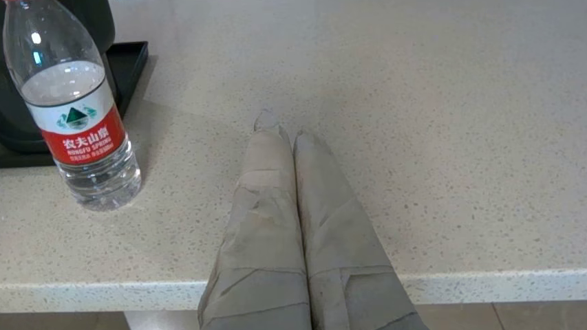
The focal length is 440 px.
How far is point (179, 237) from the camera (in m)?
0.361
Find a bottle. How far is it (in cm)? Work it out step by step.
Location: (50, 51)
Opposite edges: (24, 99), (101, 61)
Size in pixels = √((101 - 24)² + (99 - 61)²) = 86 px
Physical size ≈ 6.1 cm
Distance from the camera = focal length × physical size / size in pixels = 440 × 6.1 / 86 = 31.2 cm
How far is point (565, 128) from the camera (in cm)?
42.2
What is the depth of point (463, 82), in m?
0.491
